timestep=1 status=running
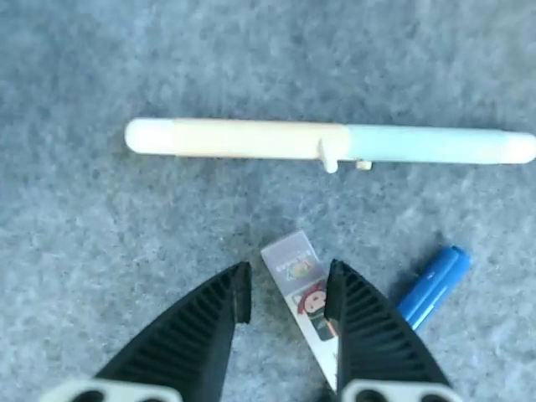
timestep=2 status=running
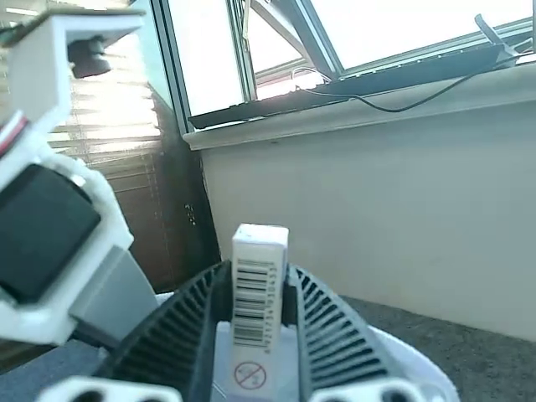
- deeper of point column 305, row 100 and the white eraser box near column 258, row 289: point column 305, row 100
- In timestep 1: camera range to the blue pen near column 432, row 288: 13.5cm
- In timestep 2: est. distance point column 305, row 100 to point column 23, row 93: 36.2cm
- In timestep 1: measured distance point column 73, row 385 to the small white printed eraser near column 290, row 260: 7.4cm
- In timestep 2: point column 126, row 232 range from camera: 12.5cm
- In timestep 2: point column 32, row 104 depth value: 11.8cm
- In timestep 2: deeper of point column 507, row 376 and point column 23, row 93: point column 507, row 376
